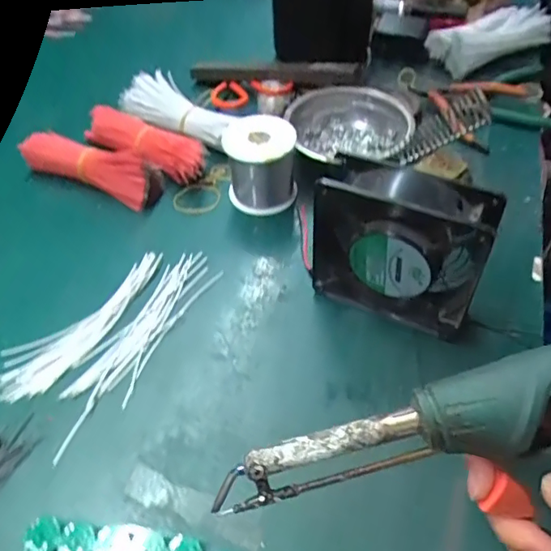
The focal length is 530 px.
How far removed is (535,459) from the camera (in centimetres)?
23.4

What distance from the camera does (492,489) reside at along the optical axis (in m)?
0.248

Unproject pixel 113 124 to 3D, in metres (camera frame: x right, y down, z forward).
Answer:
(-0.174, -0.163, 0.570)

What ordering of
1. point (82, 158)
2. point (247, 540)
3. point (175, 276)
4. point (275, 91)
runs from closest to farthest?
1. point (247, 540)
2. point (175, 276)
3. point (82, 158)
4. point (275, 91)

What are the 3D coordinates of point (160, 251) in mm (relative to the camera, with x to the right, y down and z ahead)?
(-104, -22, 478)

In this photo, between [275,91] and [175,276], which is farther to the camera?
[275,91]

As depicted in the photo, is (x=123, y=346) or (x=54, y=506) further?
(x=123, y=346)

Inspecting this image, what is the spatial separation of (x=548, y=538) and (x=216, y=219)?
1.204ft

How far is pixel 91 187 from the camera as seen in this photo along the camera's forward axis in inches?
20.71

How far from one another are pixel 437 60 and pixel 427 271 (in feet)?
1.527

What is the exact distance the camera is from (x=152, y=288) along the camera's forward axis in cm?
44.7

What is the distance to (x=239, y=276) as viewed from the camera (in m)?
0.459

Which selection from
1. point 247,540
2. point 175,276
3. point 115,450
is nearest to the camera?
point 247,540

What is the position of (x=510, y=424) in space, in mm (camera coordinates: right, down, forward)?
(99, 62, 221)

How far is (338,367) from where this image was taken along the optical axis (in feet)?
1.319

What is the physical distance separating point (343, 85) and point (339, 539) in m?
0.451

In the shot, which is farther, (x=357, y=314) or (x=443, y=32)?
(x=443, y=32)

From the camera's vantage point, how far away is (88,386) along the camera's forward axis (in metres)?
0.388

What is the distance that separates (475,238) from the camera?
0.322 m

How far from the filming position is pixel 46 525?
1.050ft

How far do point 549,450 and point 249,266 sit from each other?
289 millimetres

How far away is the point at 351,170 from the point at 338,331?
13.0 centimetres

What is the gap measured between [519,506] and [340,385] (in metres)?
0.157
